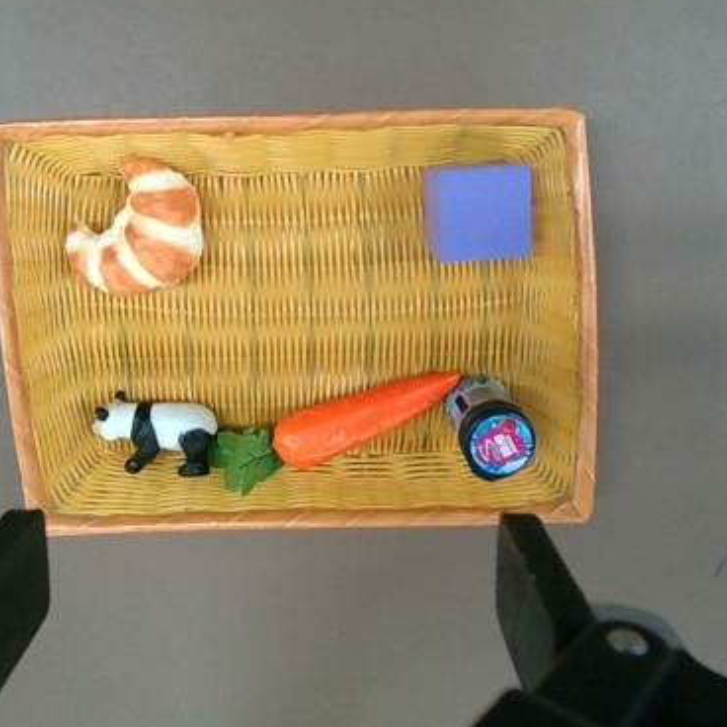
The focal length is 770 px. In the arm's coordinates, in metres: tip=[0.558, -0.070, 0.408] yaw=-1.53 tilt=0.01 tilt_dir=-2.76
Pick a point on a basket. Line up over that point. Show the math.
Basket: at (317, 299)
Where the gripper would land: (305, 300)
Error right in the picture ≈ 0.008 m
Error up in the picture ≈ 0.001 m
Picture right, in the arm's axes = (cos(yaw), sin(yaw)) = (cos(-1.53), sin(-1.53)) = (0.041, -0.999)
Picture up, in the arm's axes = (-sin(yaw), cos(yaw)) = (0.999, 0.041)
Move = error right * picture right + error up * picture up = 0.008 * (0.041, -0.999) + 0.001 * (0.999, 0.041) = (0.001, -0.008) m
Target = tip + move = (0.558, -0.070) + (0.001, -0.008) = (0.559, -0.078) m
Length of the move = sqrt(0.001^2 + (-0.008)^2) = 0.008 m
Lined up before the move (within 0.02 m)? 0.008 < 0.02, so yes
